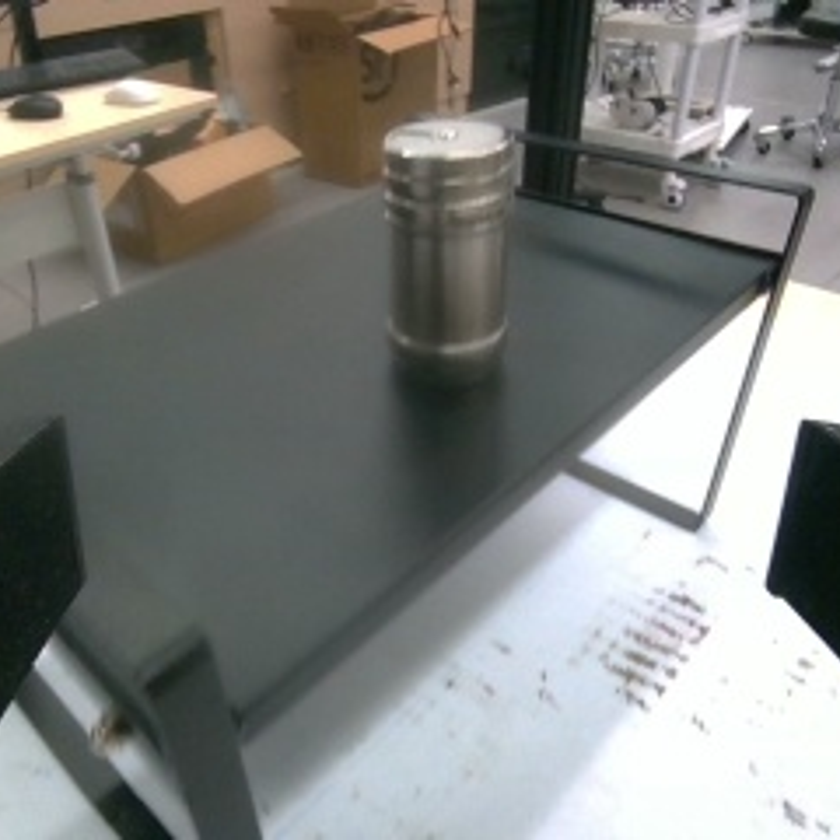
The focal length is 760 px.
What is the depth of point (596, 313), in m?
0.299
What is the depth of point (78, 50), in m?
2.305
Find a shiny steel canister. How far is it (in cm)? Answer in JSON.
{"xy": [446, 155], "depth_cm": 21.6}
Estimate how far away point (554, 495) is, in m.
0.433
